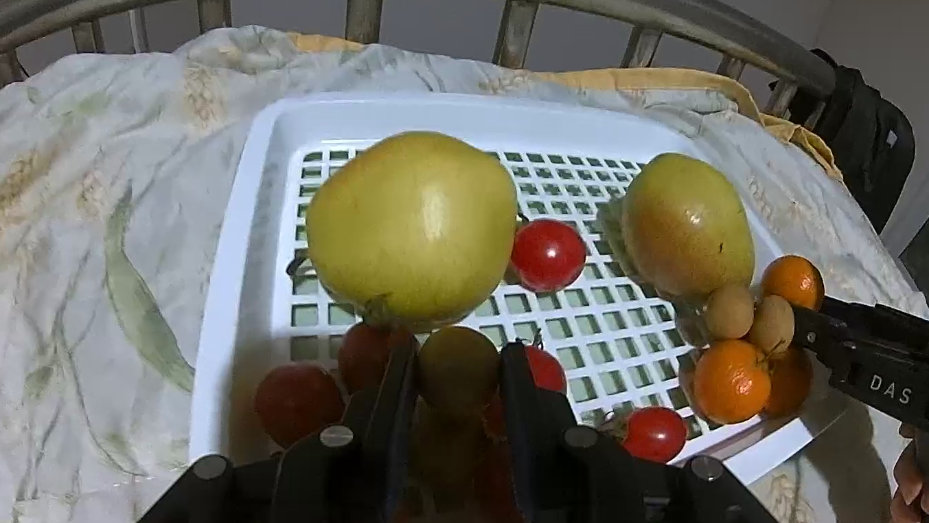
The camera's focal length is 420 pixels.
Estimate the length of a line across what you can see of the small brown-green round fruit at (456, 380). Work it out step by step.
Real size ~ 2.6 cm
Opposite edges: (453, 418), (461, 326)
Size in pixels = sqrt((461 - 453)**2 + (418 - 326)**2) = 92 px
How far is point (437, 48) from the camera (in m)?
1.294
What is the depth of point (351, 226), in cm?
13.4
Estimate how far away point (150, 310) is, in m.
0.150
